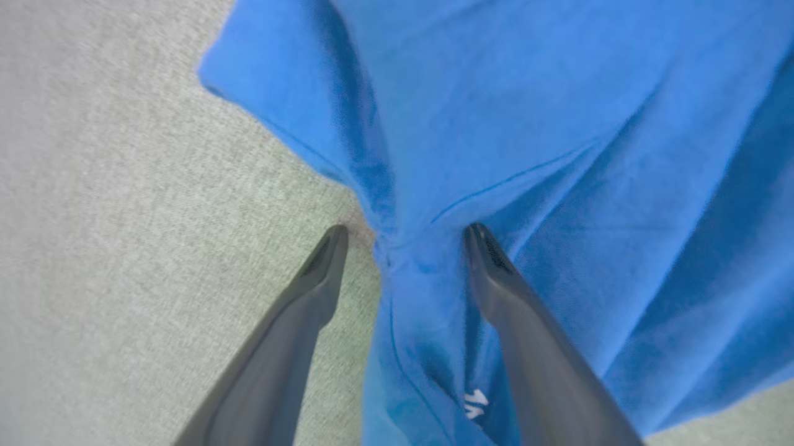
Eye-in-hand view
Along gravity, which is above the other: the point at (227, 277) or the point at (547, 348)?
the point at (547, 348)
